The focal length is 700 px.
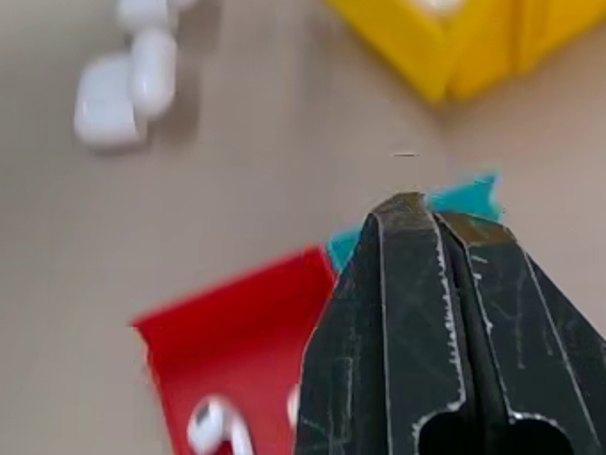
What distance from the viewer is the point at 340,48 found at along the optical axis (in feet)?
1.186

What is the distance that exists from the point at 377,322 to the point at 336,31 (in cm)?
32.5

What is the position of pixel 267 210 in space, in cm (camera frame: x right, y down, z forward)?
(-1.5, -0.8, 30.6)

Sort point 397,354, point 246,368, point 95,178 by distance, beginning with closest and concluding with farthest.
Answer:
point 397,354, point 246,368, point 95,178

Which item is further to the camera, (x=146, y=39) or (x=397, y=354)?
(x=146, y=39)

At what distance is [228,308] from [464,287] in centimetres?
18.8

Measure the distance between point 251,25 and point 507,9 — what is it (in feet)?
0.519

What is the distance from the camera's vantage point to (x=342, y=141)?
1.060 feet

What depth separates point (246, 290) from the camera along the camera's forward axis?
0.247 m

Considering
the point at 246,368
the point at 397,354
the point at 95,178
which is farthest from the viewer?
the point at 95,178

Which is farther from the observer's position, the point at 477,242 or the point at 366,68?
the point at 366,68

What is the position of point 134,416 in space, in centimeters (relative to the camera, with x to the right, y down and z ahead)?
(-5.9, 6.6, 25.9)

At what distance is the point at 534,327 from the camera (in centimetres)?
6.4

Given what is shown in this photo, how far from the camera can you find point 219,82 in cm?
36.1

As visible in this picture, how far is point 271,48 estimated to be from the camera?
370 millimetres

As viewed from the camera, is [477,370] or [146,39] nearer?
[477,370]

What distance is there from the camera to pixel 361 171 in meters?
0.310

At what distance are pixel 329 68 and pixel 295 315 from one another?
14.6cm

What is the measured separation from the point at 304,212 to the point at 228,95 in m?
0.088

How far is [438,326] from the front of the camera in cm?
6.3

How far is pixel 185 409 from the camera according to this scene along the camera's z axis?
25.4 centimetres

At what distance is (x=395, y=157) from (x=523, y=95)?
71 mm

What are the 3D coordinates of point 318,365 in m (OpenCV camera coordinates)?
(0.002, 0.012, 0.064)
